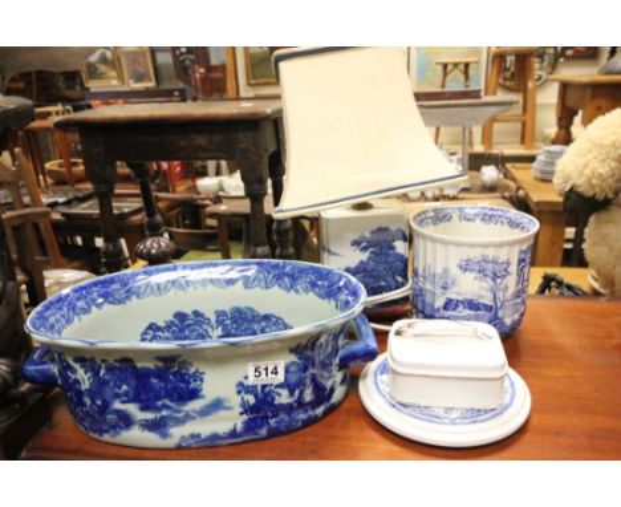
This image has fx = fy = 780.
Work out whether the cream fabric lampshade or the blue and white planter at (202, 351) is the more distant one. cream fabric lampshade
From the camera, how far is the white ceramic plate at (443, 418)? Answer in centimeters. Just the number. 99.0
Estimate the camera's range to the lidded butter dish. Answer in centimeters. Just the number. 97.3
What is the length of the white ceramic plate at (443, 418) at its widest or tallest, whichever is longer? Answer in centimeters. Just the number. 20.7
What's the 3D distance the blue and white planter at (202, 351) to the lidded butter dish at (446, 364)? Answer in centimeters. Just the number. 30.3
